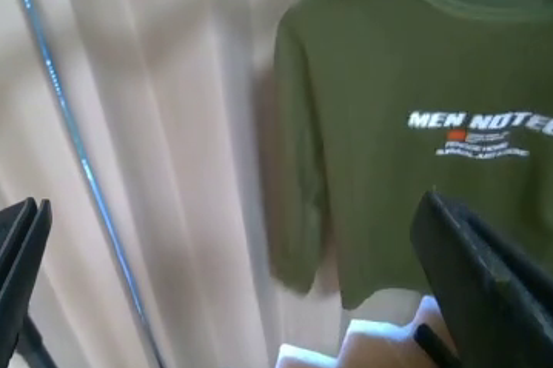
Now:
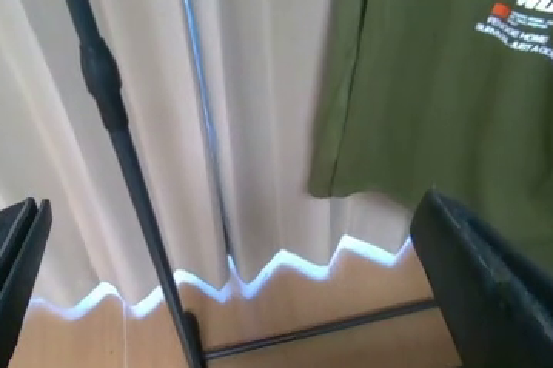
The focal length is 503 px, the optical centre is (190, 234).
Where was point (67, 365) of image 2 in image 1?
out of view
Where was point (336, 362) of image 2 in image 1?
out of view
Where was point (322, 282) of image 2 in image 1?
out of view
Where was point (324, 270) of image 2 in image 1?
out of view
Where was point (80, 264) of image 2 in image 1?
out of view
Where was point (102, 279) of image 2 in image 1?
out of view
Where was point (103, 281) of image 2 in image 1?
out of view
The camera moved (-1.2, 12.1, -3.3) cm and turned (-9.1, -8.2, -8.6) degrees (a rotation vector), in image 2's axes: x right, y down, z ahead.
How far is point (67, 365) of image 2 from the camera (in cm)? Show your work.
In image 1: out of view, so can't triangulate
Estimated depth ≈ 119.3 cm
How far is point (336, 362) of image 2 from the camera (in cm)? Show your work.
In image 1: out of view, so can't triangulate
Estimated depth ≈ 109.4 cm
